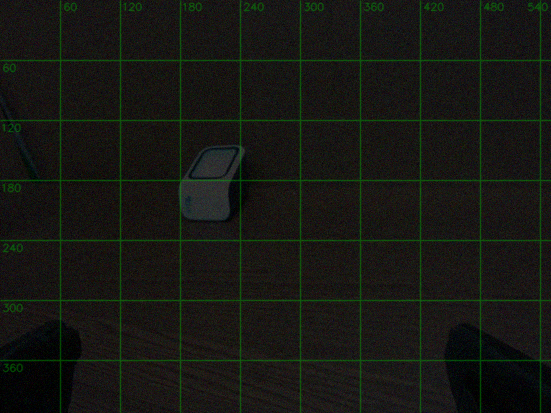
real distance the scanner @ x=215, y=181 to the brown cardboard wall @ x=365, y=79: 11 inches
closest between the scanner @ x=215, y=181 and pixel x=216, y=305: Pixel x=216, y=305
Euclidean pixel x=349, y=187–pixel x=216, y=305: 13 inches
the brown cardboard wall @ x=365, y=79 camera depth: 22 inches
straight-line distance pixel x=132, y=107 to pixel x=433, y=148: 23 inches
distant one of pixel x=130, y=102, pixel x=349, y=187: Pixel x=130, y=102
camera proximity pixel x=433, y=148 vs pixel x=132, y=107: Pixel x=433, y=148
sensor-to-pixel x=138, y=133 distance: 31 inches
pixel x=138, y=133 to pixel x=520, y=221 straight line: 27 inches
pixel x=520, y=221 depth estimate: 18 inches
